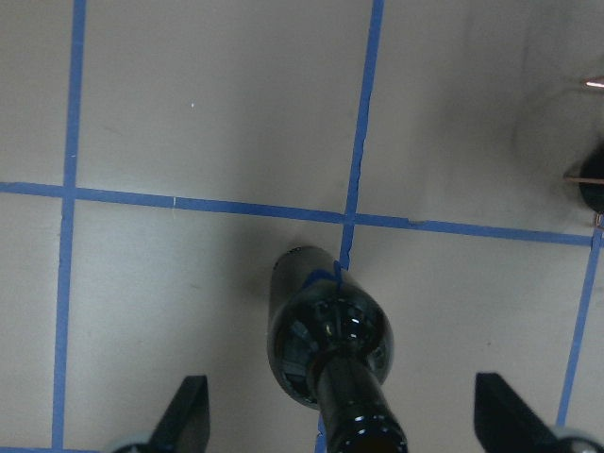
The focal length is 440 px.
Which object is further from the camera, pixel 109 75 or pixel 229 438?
pixel 229 438

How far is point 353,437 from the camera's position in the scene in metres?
0.156

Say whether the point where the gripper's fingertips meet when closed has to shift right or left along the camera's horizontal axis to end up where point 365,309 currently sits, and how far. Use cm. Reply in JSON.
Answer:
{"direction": "right", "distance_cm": 2.0}

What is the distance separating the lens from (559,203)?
0.411 meters

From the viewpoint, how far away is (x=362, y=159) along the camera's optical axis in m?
0.388

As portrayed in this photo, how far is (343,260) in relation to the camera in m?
0.398

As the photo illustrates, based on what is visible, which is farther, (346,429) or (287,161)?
(287,161)

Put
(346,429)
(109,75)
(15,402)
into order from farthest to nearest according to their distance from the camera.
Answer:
(15,402) > (109,75) > (346,429)

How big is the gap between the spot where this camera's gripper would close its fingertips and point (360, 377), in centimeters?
3.0

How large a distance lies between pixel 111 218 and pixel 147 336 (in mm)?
109

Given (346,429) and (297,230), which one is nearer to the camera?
(346,429)

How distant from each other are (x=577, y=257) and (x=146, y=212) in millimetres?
403

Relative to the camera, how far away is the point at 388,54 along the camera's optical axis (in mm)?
378

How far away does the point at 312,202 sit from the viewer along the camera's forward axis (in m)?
0.388

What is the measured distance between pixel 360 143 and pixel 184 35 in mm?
173

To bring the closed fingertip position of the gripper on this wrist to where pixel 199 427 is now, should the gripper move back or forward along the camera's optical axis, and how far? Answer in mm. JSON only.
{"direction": "back", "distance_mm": 25}

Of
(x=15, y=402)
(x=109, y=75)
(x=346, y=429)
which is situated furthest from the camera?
(x=15, y=402)

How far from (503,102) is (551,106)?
1.84 inches

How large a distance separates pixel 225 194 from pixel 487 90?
0.825ft

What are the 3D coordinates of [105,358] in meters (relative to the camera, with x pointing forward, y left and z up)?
(0.389, 0.179, -0.118)

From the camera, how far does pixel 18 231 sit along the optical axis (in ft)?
1.205

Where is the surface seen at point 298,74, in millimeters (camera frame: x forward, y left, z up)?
(373, 6, 129)

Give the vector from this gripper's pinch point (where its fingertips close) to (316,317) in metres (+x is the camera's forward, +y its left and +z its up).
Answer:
(0.066, 0.006, 0.011)

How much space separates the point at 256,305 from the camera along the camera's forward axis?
1.298 feet

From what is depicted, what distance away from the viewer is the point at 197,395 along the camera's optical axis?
13.3 cm

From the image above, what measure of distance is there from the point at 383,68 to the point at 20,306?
376mm

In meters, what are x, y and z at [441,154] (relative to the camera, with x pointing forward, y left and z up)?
(0.394, -0.122, 0.064)
